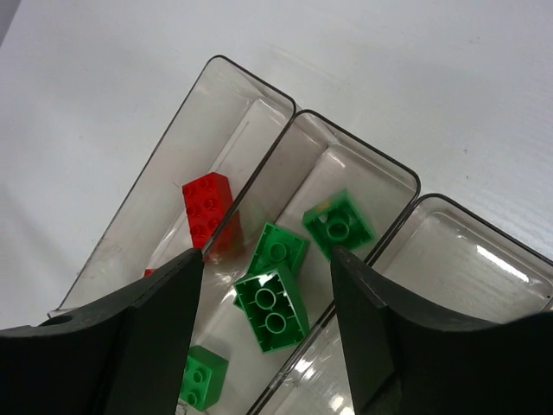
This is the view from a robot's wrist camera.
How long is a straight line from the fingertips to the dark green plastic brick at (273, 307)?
Right now, the dark green plastic brick at (273, 307) is 7.0 cm from the gripper tips.
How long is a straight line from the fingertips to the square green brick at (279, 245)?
Right now, the square green brick at (279, 245) is 8.2 cm from the gripper tips.
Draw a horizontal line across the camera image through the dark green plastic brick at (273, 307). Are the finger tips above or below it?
The finger tips appear above the dark green plastic brick at (273, 307) in the camera image.
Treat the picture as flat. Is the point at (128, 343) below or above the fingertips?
The point at (128, 343) appears below the fingertips in the picture.
